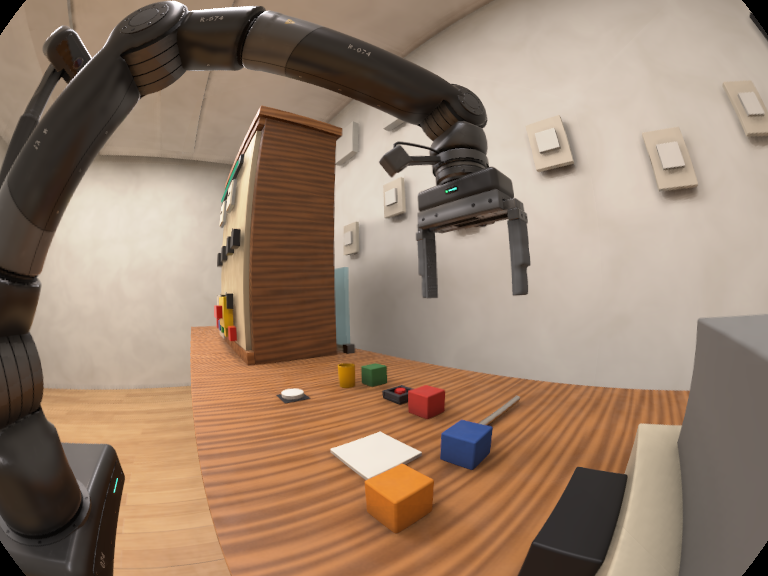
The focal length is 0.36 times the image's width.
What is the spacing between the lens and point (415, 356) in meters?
1.65

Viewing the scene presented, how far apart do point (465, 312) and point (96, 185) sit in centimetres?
435.7

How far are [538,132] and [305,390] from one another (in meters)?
1.33

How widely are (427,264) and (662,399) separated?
0.59 metres

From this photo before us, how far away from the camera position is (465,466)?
312 millimetres

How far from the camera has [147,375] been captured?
2.43 meters

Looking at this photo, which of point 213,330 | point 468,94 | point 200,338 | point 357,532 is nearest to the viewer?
point 357,532

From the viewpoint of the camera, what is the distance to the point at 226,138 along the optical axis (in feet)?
8.49

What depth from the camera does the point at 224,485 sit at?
0.824ft

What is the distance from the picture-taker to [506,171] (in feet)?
3.84

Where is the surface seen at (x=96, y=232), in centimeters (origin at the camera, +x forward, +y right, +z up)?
(203.2, -353.2, 68.2)

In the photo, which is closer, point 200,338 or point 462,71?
point 462,71

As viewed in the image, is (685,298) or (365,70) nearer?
(365,70)

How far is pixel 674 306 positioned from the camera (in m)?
0.61

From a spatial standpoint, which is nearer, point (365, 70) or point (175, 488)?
point (365, 70)

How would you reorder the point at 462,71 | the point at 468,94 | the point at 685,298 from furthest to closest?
the point at 462,71 > the point at 685,298 > the point at 468,94

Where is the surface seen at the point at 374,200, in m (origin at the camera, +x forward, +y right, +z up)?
(1.974, -0.070, 0.645)

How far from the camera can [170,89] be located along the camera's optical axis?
1.48 metres

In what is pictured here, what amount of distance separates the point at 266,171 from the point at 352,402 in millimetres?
915

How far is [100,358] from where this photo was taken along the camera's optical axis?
2.02m

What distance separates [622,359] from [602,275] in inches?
13.52

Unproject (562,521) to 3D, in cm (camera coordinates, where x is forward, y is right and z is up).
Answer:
(8.4, 9.2, -12.0)

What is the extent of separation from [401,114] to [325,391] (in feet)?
2.09
